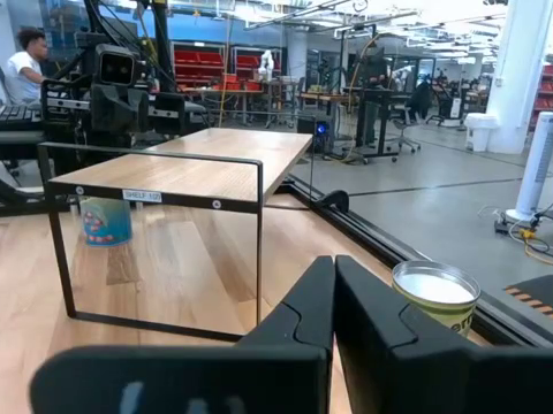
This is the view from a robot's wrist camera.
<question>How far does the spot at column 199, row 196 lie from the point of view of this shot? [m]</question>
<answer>0.323 meters</answer>
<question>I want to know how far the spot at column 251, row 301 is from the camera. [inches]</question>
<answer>16.9 inches</answer>
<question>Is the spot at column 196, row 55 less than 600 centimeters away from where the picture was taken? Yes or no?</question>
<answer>Yes</answer>
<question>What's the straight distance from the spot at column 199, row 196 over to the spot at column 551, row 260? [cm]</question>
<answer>253.7 centimeters</answer>
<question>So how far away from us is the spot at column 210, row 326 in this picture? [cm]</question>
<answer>38.9 centimeters</answer>
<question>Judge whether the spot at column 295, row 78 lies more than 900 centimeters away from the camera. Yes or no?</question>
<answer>No</answer>
